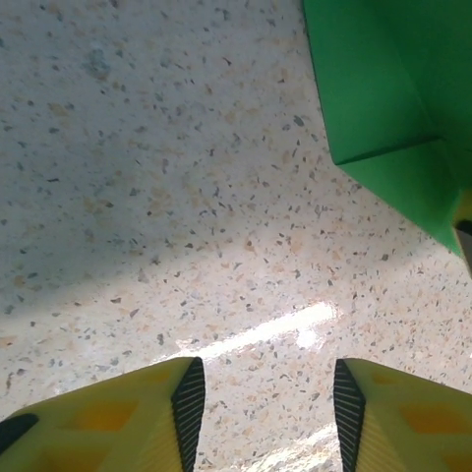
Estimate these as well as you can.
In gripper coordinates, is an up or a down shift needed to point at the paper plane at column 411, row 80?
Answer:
up
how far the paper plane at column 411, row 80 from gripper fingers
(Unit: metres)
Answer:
0.139 metres
